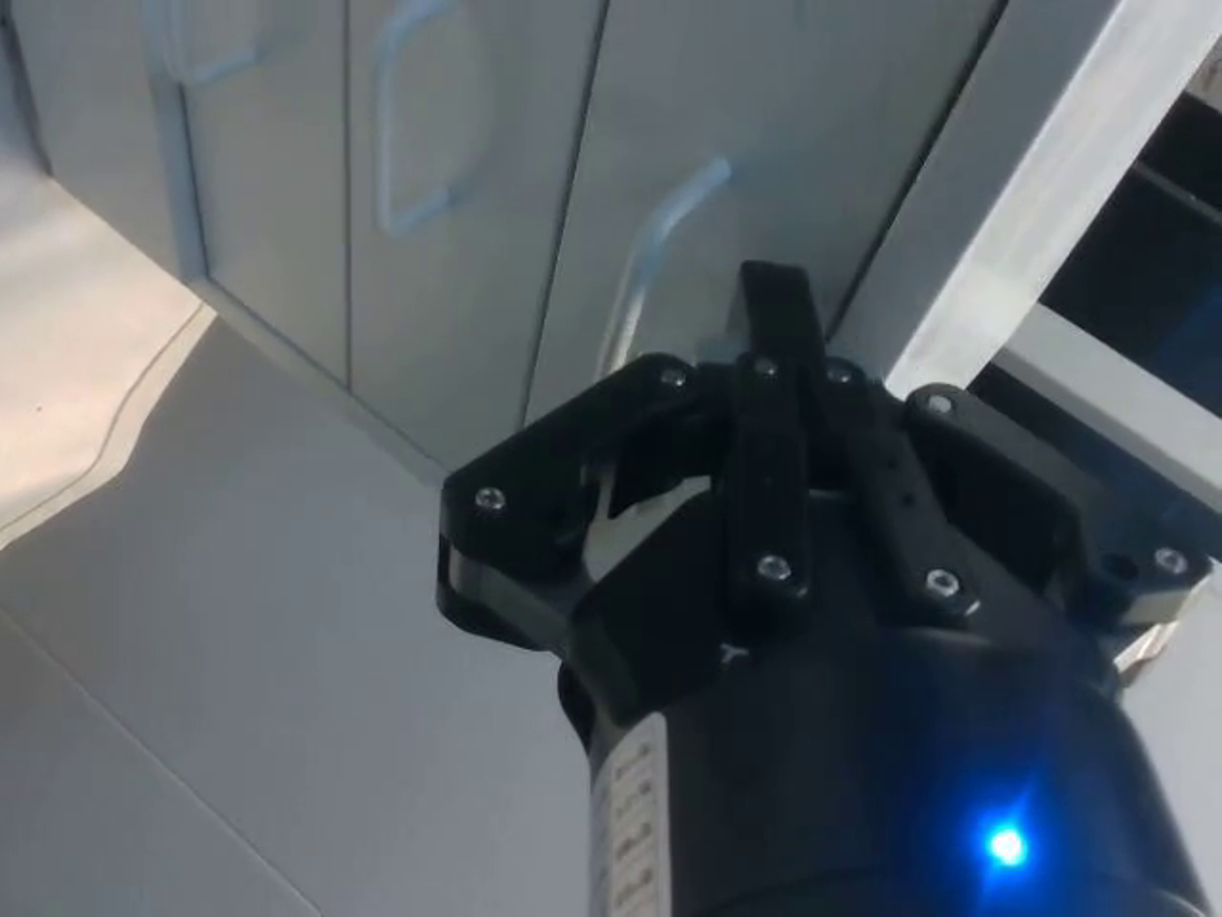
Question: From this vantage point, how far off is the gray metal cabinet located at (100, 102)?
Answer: 403 mm

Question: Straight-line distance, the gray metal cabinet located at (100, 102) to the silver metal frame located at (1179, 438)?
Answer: 1339 mm

